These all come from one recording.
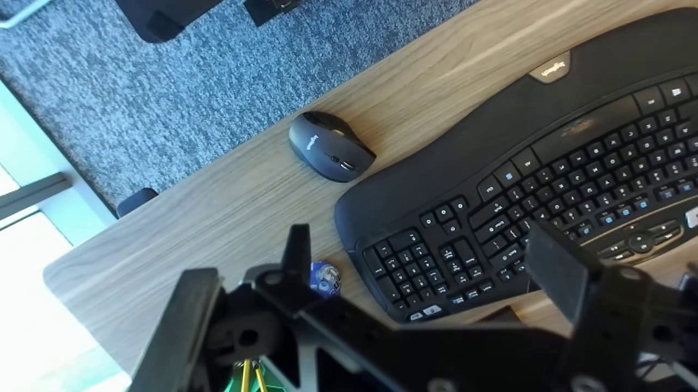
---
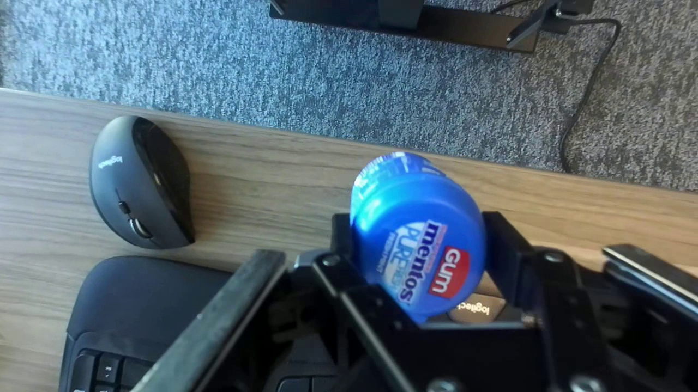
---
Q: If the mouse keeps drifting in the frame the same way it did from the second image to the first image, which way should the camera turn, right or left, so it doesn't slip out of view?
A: Right.
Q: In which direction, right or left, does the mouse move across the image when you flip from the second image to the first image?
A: Right.
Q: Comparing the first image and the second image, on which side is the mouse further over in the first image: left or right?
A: Right.
